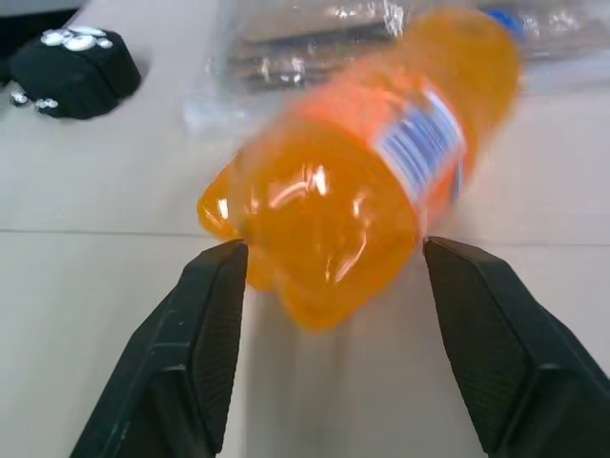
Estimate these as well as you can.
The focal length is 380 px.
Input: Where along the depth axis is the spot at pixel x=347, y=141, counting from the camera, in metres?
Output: 0.096 metres
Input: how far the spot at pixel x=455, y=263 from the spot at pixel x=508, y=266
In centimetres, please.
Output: 1.2 centimetres
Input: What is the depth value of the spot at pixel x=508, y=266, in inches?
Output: 3.0 inches
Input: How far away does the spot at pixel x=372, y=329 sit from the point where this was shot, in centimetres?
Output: 11.8 centimetres
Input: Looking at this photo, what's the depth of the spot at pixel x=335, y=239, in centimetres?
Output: 9.9 centimetres
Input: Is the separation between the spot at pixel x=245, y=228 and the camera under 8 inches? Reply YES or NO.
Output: YES
